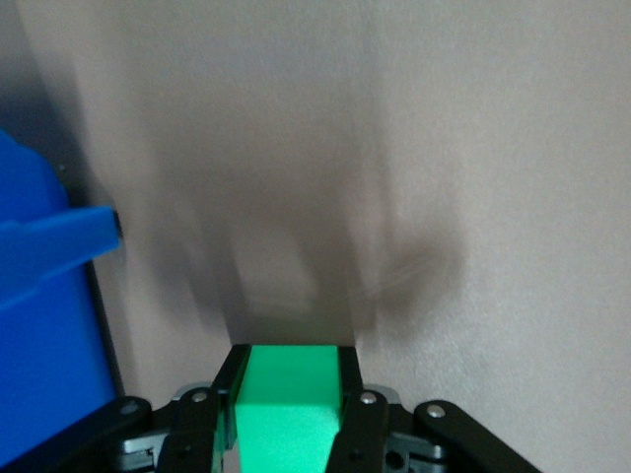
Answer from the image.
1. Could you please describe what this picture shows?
A black robot gripper holds a bright green block above a plain greyish surface, with part of a blue plastic object at the left edge and soft shadows on the surface.
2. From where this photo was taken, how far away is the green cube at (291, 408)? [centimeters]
12.0 centimeters
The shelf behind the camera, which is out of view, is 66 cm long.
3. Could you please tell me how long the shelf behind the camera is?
66 cm
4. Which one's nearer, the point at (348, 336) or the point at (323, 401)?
The point at (323, 401)
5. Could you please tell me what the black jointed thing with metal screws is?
It is a robot gripper.
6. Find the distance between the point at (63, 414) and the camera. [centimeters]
15.2 centimeters
